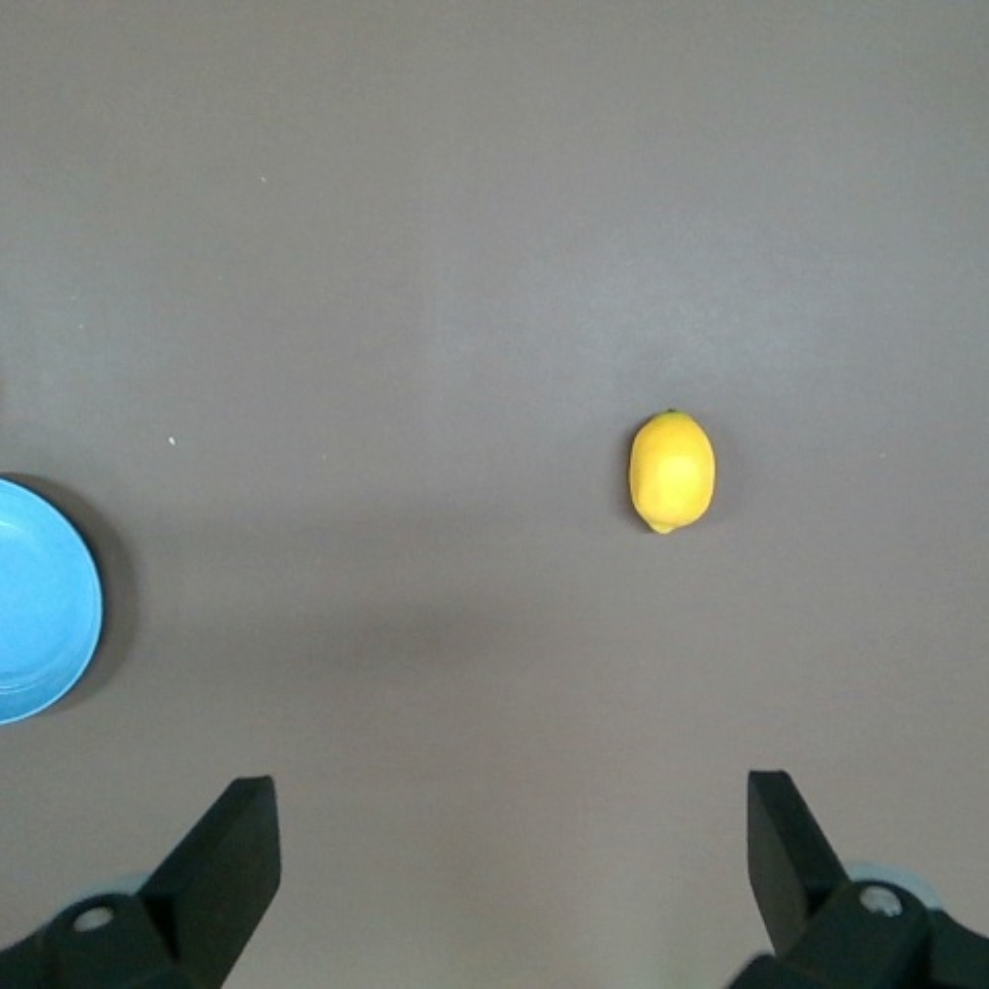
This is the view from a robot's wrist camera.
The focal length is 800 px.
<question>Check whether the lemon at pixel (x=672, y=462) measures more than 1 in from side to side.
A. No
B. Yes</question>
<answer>B</answer>
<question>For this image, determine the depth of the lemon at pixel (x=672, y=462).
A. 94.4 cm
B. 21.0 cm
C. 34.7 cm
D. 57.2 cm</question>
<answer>D</answer>
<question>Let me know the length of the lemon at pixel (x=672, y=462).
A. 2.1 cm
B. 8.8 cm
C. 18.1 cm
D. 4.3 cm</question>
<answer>B</answer>
